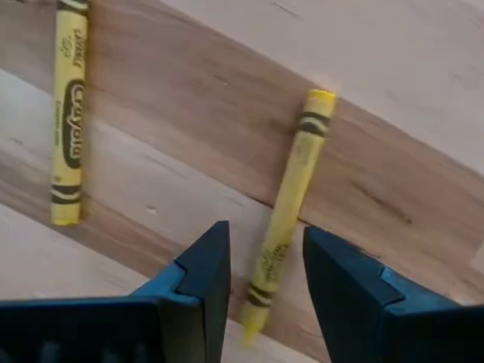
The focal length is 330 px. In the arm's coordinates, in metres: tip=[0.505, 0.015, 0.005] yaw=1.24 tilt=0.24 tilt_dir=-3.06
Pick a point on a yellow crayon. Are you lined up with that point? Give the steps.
Yellow crayon: at (320, 105)
Spot straight below the gripper: (275, 235)
Offset right in the picture: about 0.014 m
Offset up in the picture: about 0.043 m
Picture right, in the arm's axes = (cos(yaw), sin(yaw)) = (cos(1.24), sin(1.24)) = (0.325, 0.946)
Picture up, in the arm's axes = (-sin(yaw), cos(yaw)) = (-0.946, 0.325)
Move = offset right * picture right + offset up * picture up = 0.014 * (0.325, 0.946) + 0.043 * (-0.946, 0.325) = (-0.036, 0.027) m
Goal = tip + move = (0.505, 0.015) + (-0.036, 0.027) = (0.469, 0.042) m
Distance to move = sqrt((-0.036)^2 + 0.027^2) = 0.045 m
Lined up (within 0.02 m)? 0.045 >= 0.02, so no
